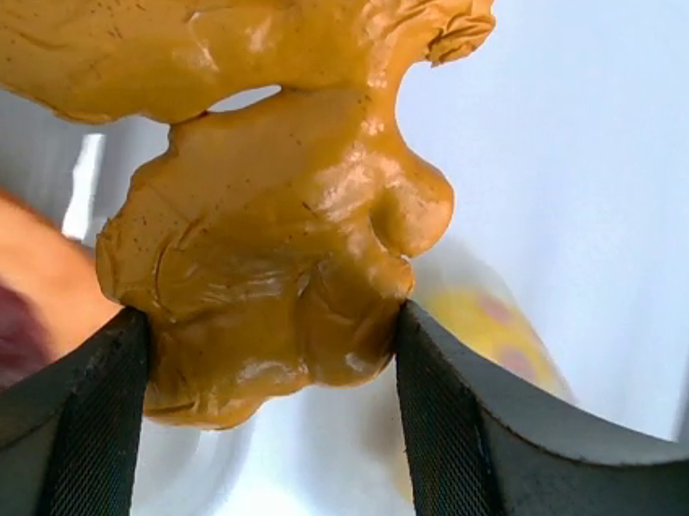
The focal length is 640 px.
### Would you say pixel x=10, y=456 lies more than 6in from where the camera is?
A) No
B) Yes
A

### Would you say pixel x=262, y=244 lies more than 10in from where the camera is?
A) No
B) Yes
A

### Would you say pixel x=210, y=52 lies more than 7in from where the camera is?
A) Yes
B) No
B

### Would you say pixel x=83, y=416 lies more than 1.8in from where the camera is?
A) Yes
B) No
A

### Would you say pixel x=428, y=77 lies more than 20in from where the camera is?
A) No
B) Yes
A

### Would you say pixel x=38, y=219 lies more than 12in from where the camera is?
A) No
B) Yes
A

